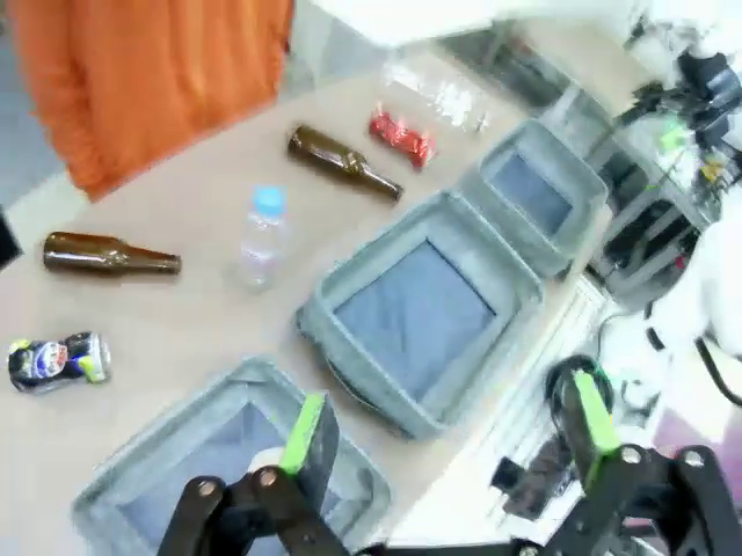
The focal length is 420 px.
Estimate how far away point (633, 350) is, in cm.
72.7
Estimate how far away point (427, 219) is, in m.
0.607
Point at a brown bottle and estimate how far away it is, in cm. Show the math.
Position in the image: (310, 145)
Edges: (291, 136), (402, 191)
Apparent span = √((402 - 291)² + (191 - 136)²) = 124 px
True span ≈ 19.5 cm
Distance = focal length · true span / apparent span = 420 · 19.5 / 124 = 66.0 cm
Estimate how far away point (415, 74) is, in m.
0.876
